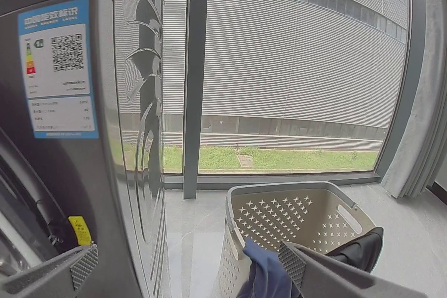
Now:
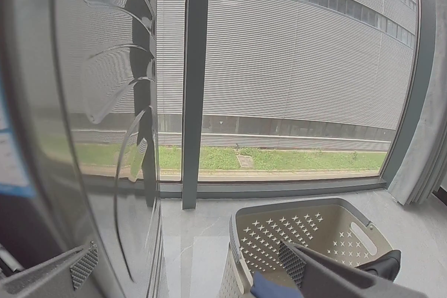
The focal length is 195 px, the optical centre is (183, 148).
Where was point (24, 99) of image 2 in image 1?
[102, 77]
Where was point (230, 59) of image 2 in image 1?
[228, 60]
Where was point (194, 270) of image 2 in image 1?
[195, 253]
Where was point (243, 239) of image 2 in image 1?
[238, 218]
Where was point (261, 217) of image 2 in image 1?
[254, 198]
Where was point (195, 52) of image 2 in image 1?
[196, 54]
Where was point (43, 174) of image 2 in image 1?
[106, 124]
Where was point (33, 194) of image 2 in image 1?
[97, 137]
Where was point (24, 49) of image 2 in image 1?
[104, 50]
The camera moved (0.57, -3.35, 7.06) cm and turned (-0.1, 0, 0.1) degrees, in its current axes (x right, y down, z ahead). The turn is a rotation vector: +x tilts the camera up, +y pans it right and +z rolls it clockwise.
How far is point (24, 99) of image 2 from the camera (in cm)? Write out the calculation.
In image 1: (102, 77)
Lens distortion: too large to triangulate
Depth by eye ≈ 6.7 cm
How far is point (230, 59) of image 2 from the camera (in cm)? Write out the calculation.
In image 1: (228, 60)
Lens distortion: too large to triangulate
Depth by eye ≈ 78.1 cm
